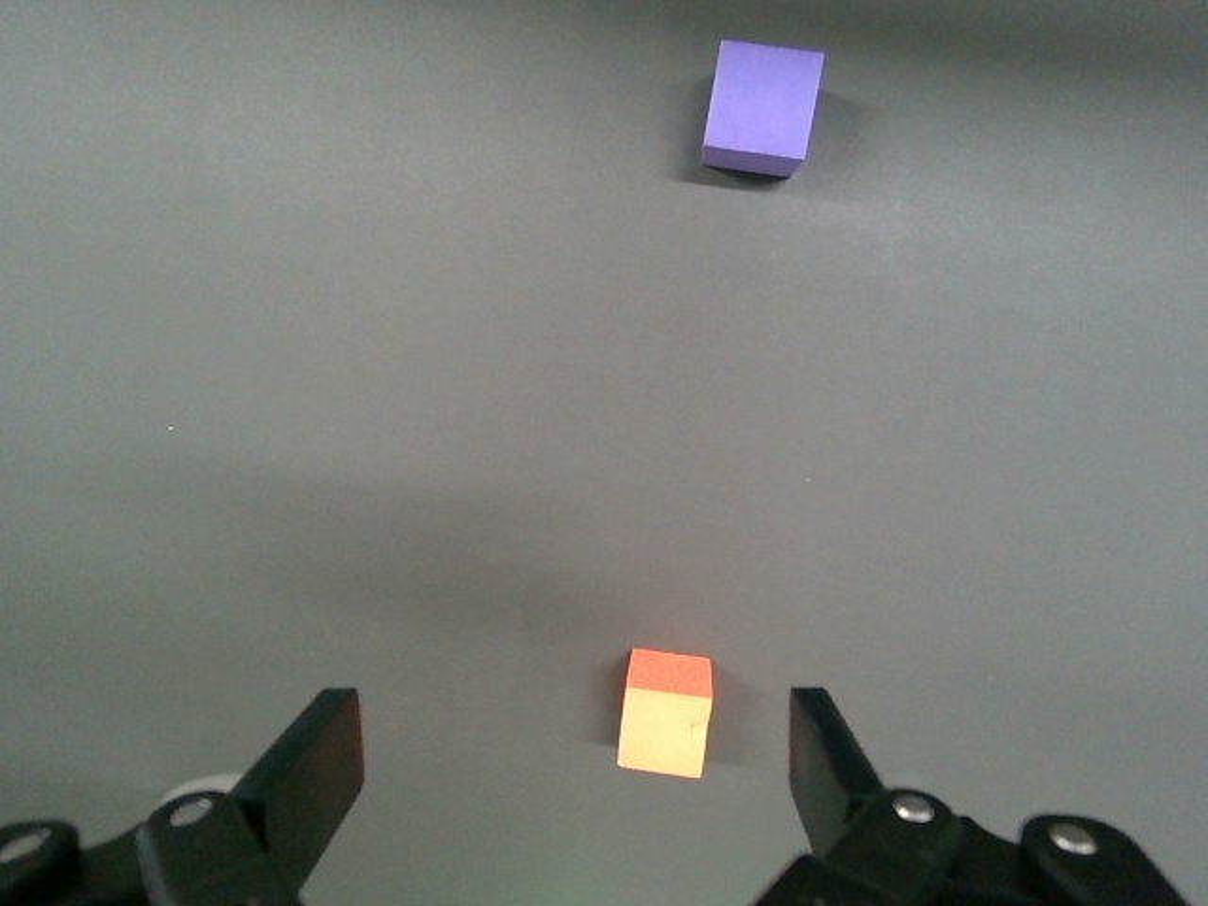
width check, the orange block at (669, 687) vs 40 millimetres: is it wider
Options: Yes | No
Yes
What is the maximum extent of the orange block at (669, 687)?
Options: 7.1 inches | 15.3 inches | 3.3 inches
3.3 inches
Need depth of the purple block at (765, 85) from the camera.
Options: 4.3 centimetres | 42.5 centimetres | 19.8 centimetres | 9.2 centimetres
42.5 centimetres
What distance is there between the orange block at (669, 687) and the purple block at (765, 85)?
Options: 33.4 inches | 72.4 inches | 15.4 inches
15.4 inches
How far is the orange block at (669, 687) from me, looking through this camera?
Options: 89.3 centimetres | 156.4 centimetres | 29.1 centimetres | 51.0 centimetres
51.0 centimetres
